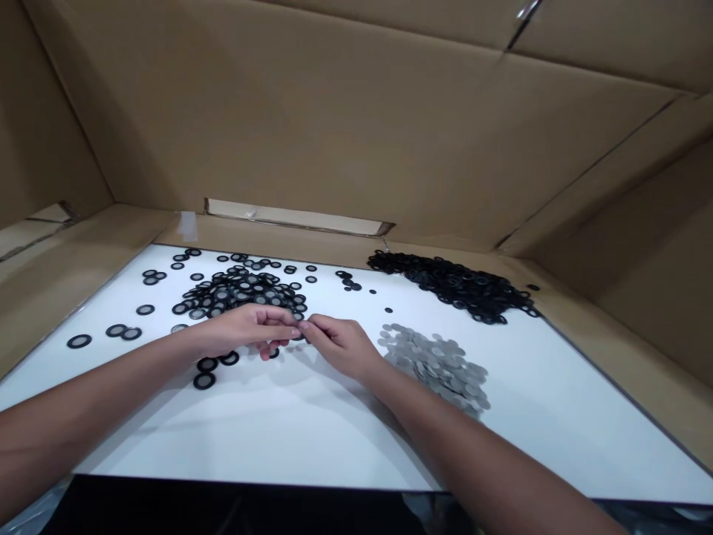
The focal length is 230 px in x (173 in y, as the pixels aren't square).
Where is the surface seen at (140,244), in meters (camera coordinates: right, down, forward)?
(-0.436, -0.065, 0.389)

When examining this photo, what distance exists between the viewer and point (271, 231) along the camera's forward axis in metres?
0.564

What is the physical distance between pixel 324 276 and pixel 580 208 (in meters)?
0.678

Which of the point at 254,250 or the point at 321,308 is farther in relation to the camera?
the point at 254,250

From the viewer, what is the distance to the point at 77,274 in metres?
0.288

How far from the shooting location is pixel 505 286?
0.595m

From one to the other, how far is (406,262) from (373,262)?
73mm

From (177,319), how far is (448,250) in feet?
2.294

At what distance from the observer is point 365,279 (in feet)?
1.694

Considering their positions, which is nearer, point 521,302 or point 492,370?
point 492,370

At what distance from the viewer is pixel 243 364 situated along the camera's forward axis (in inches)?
10.83

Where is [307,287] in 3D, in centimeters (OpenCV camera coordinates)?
(-9.3, 5.1, 44.0)

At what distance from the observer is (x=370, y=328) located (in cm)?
40.3

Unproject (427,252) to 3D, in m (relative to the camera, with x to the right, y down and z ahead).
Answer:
(0.182, -0.053, 0.701)

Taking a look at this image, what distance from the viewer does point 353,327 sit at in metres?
0.275

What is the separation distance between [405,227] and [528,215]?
30.5cm

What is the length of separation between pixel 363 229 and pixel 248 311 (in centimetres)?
52.6

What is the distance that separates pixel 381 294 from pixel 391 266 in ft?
0.395

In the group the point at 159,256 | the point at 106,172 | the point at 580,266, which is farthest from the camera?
the point at 580,266

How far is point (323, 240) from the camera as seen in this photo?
0.602 metres

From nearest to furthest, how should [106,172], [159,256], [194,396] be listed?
[194,396] < [159,256] < [106,172]

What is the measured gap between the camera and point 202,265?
0.402 meters

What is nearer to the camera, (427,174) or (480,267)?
(427,174)
